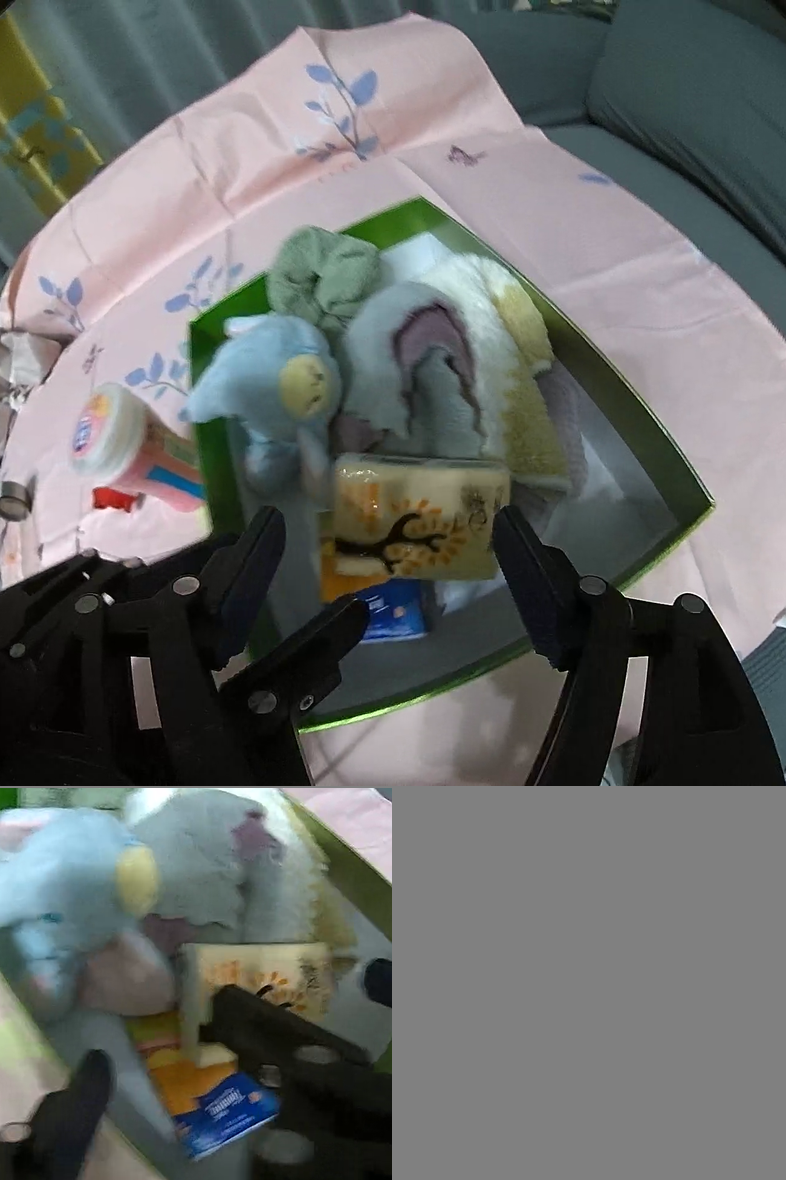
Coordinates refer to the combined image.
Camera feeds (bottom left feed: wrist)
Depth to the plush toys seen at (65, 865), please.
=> 14.3 centimeters
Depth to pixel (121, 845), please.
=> 15.6 centimeters
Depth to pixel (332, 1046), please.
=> 7.8 centimeters
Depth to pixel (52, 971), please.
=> 17.9 centimeters
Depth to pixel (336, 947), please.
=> 19.5 centimeters
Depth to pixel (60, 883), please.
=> 14.5 centimeters
